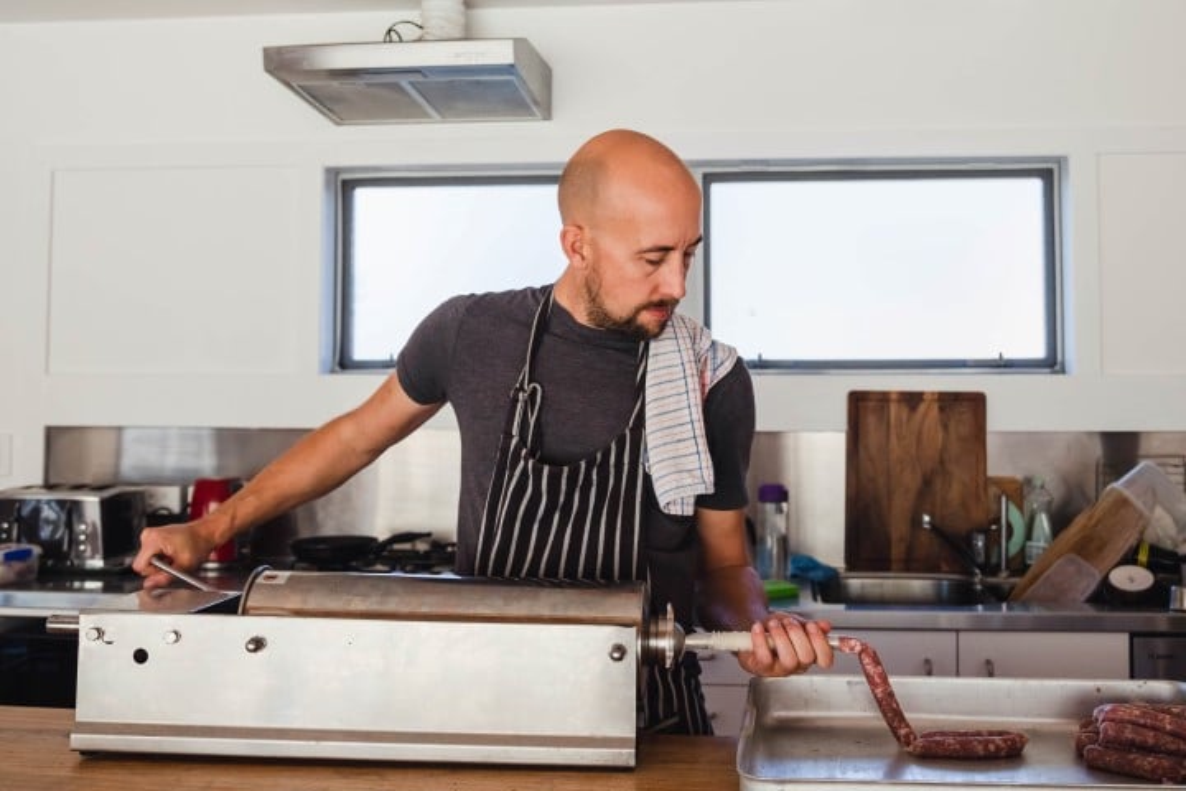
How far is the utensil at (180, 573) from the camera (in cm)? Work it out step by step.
Edge pixels: (151, 557), (216, 592)
Physical size: about 9.9 cm
Size in pixels = sqrt((216 - 151)^2 + (592 - 557)^2) = 74 px
Focal length: about 1160 px
Distance = focal length * physical size / size in pixels = 1160 * 9.9 / 74 = 155.2 cm
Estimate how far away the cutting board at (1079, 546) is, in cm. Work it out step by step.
Edge pixels: (1124, 491), (1027, 604)
Physical size: about 37.3 cm
Size in pixels = sqrt((1124 - 1027)^2 + (604 - 491)^2) = 149 px
Distance = focal length * physical size / size in pixels = 1160 * 37.3 / 149 = 290.4 cm
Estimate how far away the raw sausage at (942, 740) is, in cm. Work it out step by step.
Edge pixels: (834, 643), (1022, 753)
Physical size: about 26.1 cm
Size in pixels = sqrt((1022 - 834)^2 + (753 - 643)^2) = 218 px
Distance = focal length * physical size / size in pixels = 1160 * 26.1 / 218 = 138.9 cm
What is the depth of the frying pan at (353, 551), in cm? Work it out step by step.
Edge pixels: (291, 552), (433, 546)
Physical size: about 39.1 cm
Size in pixels = sqrt((433 - 291)^2 + (552 - 546)^2) = 142 px
Distance = focal length * physical size / size in pixels = 1160 * 39.1 / 142 = 319.4 cm
